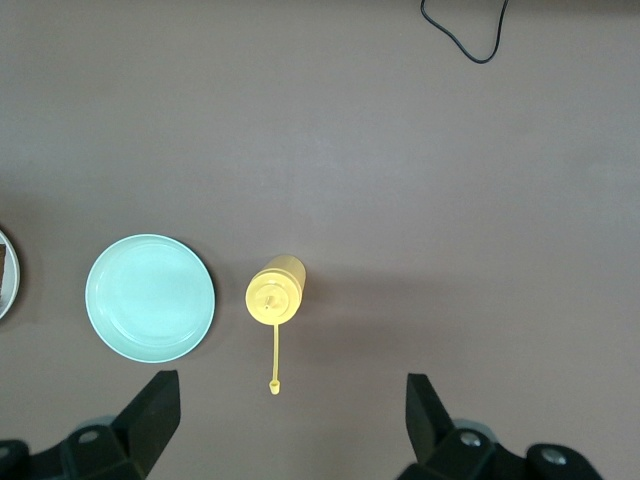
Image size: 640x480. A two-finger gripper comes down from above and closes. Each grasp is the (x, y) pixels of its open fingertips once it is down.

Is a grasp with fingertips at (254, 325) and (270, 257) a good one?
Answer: Yes

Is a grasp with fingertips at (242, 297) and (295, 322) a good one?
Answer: Yes

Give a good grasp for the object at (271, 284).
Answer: [[242, 282], [295, 322]]

